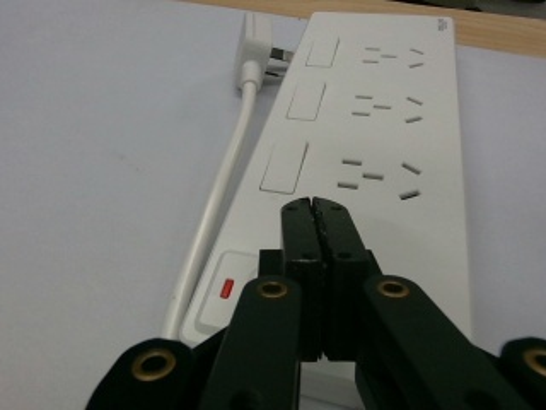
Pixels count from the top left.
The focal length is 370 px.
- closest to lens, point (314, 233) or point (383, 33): point (314, 233)
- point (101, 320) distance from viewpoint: 144 mm
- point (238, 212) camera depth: 139 mm
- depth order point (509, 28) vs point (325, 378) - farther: point (509, 28)
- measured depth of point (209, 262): 127 mm
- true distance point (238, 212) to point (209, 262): 22 mm
